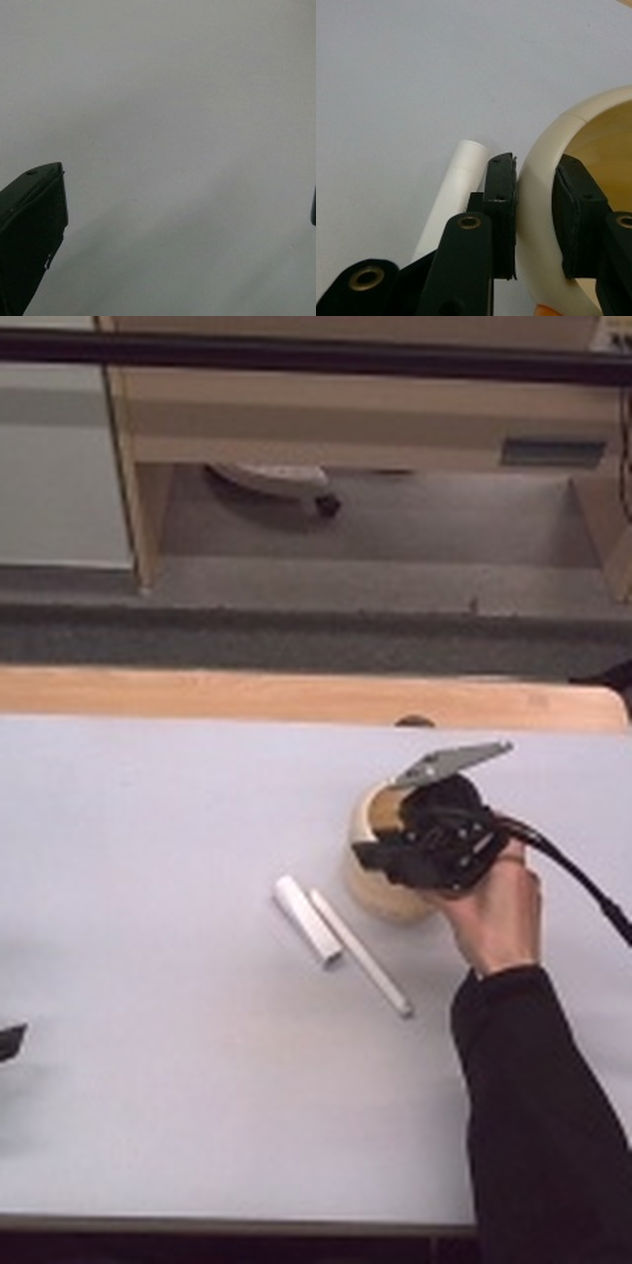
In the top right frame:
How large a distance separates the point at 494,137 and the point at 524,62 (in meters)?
0.083

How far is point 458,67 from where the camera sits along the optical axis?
263mm

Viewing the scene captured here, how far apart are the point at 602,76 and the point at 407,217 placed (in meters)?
0.192

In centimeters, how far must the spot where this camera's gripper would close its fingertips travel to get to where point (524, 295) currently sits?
9.0

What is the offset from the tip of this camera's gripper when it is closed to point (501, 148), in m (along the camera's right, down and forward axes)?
(-0.001, -0.016, 0.104)

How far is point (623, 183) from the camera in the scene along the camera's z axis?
149 mm

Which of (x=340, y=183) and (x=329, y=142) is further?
(x=329, y=142)

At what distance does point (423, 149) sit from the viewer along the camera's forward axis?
22.6 cm

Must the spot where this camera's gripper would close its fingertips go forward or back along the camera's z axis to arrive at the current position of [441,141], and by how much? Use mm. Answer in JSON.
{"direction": "forward", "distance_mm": 116}

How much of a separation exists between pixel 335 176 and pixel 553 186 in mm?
190

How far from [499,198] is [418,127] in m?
0.172

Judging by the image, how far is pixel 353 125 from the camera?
24.9 centimetres

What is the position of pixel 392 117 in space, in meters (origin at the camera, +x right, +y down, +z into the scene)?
(-0.066, -0.033, 0.246)

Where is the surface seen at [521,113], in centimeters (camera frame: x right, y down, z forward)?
(3.9, -3.5, 22.7)

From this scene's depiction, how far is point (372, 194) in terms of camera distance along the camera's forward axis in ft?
0.702

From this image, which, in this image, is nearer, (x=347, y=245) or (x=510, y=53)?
(x=347, y=245)

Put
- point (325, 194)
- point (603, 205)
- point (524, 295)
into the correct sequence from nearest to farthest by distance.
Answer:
point (603, 205), point (524, 295), point (325, 194)

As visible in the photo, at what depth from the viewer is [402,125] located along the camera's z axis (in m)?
0.240

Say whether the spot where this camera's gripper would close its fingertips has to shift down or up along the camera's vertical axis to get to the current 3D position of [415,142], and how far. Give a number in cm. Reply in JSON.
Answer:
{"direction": "up", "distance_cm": 2.0}

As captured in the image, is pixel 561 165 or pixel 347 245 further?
pixel 347 245

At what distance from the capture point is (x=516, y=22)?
0.925ft

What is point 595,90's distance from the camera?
0.227m

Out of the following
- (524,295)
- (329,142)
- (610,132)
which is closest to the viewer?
(610,132)

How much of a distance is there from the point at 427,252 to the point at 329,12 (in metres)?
0.304

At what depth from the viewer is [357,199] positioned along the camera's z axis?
0.214 m

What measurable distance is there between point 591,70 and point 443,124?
13.6 cm

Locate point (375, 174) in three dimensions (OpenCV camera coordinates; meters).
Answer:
(-0.072, 0.012, 0.222)
